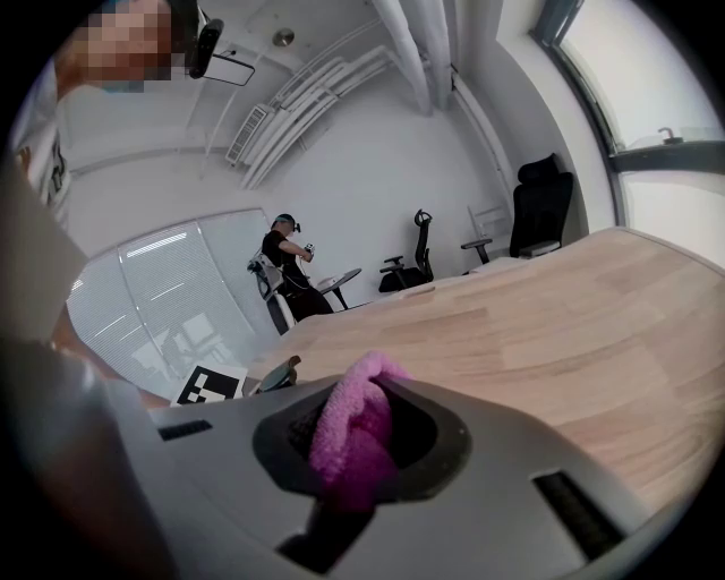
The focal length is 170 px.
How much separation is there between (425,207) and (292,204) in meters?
1.99

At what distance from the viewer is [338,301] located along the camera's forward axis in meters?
2.85

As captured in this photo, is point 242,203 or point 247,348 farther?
point 242,203

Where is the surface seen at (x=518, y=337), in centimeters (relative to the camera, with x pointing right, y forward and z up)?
(21.2, 18.8, -6.5)

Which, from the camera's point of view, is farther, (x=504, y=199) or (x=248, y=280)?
(x=248, y=280)

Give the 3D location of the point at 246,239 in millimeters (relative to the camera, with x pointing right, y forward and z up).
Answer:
(-1739, 2118, 736)

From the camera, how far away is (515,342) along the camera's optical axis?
7.19 inches

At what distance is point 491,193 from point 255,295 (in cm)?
307.9

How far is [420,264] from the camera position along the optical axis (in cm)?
172.6

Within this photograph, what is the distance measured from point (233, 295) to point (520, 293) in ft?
8.34

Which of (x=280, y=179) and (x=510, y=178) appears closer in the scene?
(x=510, y=178)

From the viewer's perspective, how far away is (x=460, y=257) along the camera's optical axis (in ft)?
5.93

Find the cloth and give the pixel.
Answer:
(351, 437)

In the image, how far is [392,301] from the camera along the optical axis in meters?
0.54

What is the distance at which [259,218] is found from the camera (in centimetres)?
233.3

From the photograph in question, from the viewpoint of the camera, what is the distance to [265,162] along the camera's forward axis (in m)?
1.84

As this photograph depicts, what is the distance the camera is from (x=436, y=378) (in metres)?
0.21

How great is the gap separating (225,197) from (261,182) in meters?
0.72
